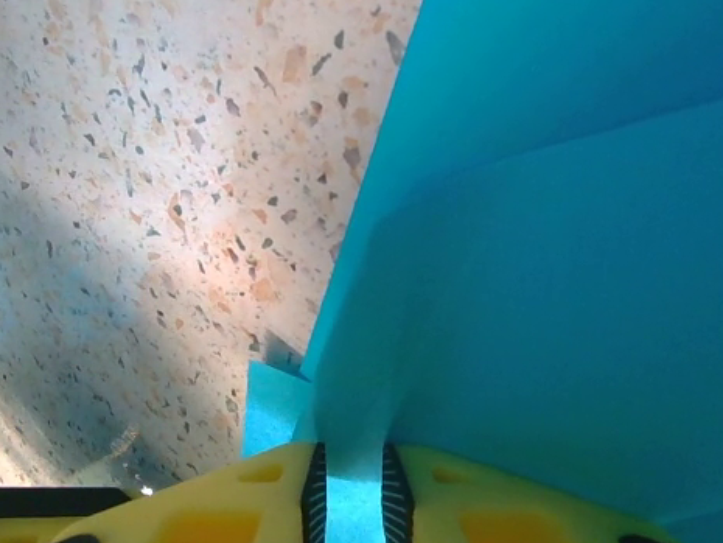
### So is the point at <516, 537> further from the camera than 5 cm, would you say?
yes

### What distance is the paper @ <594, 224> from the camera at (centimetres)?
It's 6.2 cm away.

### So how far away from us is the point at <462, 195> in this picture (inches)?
The point at <462, 195> sits about 2.7 in away.

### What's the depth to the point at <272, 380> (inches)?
Its depth is about 4.1 in.

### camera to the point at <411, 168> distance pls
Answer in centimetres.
The camera is 7.2 cm from the point at <411, 168>.

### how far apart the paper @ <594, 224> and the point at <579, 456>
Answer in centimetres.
The distance is about 2.8 cm.

